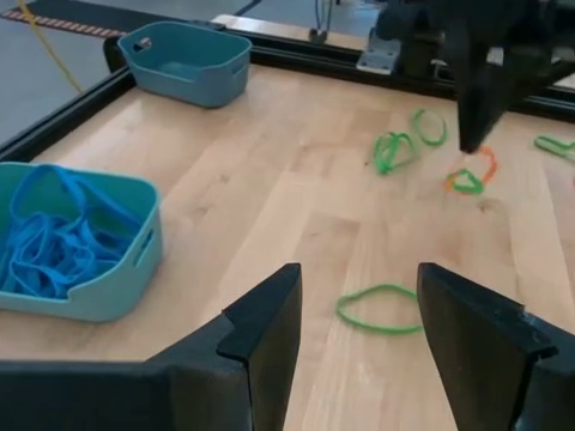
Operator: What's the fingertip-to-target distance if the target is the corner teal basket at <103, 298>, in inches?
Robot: 8 inches.
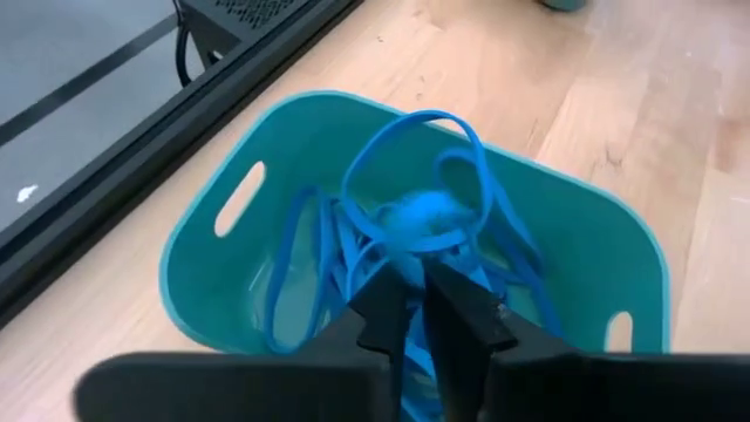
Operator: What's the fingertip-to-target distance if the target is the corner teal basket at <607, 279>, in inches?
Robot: 3 inches.
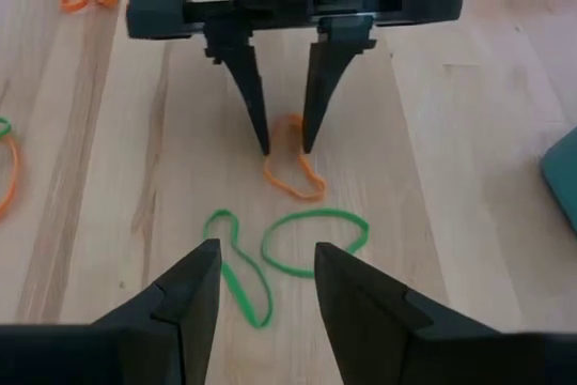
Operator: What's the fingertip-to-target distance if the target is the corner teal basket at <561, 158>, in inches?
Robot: 10 inches.
